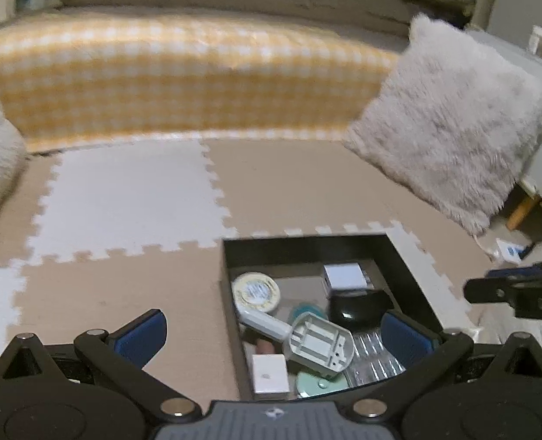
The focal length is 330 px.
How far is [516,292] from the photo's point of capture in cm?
15.5

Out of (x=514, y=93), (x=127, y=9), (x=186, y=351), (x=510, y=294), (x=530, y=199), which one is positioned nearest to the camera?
(x=510, y=294)

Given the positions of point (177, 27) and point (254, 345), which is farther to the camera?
point (177, 27)

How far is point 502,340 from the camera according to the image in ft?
0.952

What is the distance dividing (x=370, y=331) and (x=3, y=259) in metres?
0.477

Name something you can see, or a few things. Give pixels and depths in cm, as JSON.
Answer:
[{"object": "black rectangular cardboard box", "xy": [399, 265], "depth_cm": 35.3}]

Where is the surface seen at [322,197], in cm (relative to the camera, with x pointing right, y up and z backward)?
(8.7, 3.8, -54.7)

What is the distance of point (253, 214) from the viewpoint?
0.481m

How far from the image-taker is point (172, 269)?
0.377 meters

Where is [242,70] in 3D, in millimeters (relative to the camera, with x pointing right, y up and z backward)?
(-51, 270, -543)

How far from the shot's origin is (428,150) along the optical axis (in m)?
0.562

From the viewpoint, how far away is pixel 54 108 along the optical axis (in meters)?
0.480

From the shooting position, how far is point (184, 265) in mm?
384

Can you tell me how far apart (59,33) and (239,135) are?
422mm

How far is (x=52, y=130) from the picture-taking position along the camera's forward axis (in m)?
0.514

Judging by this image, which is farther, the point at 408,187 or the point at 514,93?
the point at 408,187

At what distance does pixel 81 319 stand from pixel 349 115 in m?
0.657

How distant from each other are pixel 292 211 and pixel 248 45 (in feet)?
1.016
